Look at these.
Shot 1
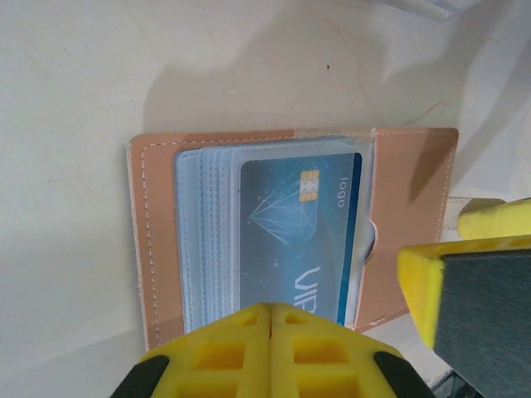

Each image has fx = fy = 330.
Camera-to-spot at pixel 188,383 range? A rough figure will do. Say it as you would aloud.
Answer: Six centimetres.
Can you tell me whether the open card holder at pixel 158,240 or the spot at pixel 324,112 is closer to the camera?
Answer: The open card holder at pixel 158,240.
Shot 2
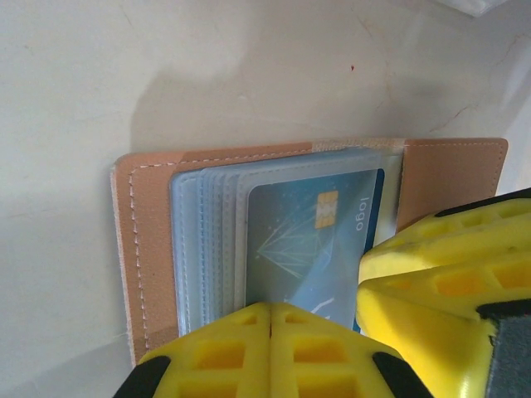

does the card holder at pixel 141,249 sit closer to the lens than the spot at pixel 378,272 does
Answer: Yes.
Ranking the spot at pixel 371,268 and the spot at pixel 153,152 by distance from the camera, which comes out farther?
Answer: The spot at pixel 371,268.
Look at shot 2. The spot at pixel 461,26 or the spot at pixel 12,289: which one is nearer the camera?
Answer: The spot at pixel 12,289.
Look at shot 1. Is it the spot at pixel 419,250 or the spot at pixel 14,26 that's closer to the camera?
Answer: The spot at pixel 14,26.
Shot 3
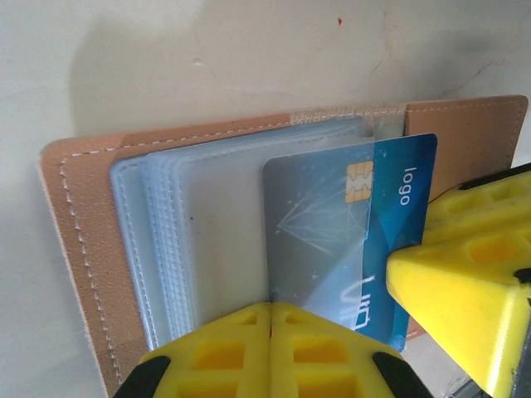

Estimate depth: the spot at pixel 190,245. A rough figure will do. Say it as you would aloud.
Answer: Eight centimetres.
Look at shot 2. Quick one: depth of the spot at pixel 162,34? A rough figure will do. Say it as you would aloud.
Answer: Seven centimetres.
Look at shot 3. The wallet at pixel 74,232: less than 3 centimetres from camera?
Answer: No.
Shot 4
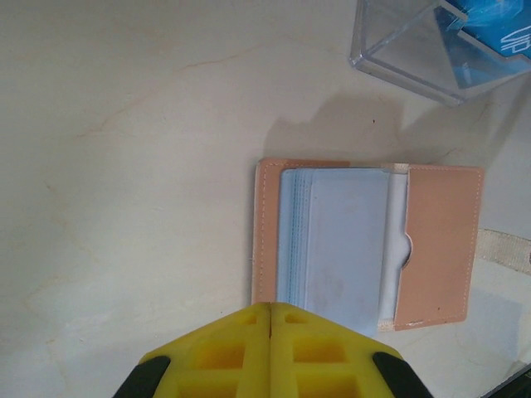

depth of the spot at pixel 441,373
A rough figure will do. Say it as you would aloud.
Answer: Twenty-six centimetres.
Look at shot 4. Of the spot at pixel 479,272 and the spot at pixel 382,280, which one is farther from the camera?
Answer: The spot at pixel 479,272.
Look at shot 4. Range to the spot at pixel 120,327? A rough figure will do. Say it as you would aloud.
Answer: Thirteen centimetres.
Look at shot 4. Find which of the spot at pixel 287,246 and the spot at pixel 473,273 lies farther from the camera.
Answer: The spot at pixel 473,273.
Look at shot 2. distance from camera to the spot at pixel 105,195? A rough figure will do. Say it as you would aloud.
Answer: Seven centimetres.
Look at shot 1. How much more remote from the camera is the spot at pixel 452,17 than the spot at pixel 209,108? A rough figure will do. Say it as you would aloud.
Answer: Six centimetres.
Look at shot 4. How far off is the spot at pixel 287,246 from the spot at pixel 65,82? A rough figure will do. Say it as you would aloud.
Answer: Eleven centimetres.
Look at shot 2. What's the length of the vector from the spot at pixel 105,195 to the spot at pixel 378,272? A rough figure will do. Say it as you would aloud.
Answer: Nine centimetres.
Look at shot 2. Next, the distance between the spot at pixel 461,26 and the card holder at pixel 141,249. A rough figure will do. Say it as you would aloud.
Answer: Sixteen centimetres.
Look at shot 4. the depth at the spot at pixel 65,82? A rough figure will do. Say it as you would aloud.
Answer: Eleven centimetres.
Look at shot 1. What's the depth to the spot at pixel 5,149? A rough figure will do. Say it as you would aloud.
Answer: Eight centimetres.
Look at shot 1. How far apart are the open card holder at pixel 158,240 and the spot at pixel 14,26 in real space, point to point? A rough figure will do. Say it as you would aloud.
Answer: Six centimetres.
